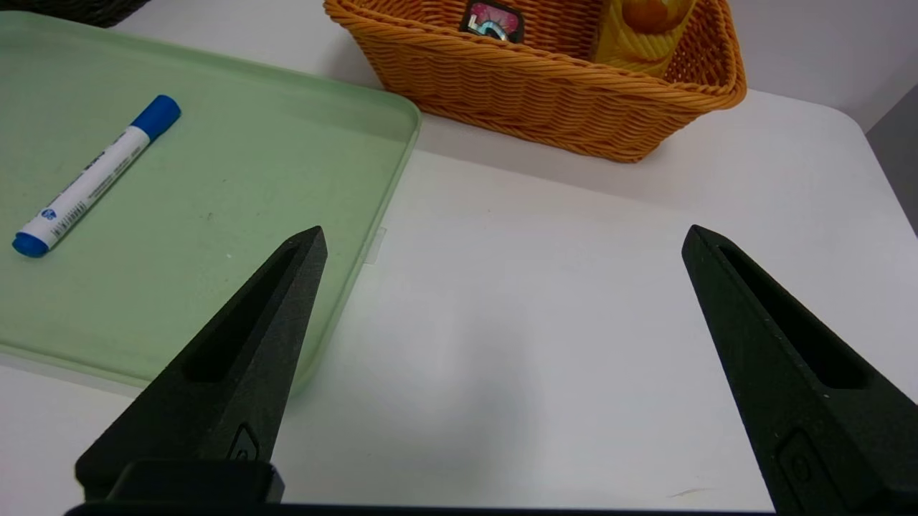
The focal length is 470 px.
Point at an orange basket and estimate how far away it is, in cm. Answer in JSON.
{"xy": [527, 90], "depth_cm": 33.0}
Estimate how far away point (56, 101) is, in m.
0.346
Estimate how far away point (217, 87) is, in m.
0.376
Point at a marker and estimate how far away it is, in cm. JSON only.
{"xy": [59, 216], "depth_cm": 26.9}
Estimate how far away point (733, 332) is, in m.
0.090
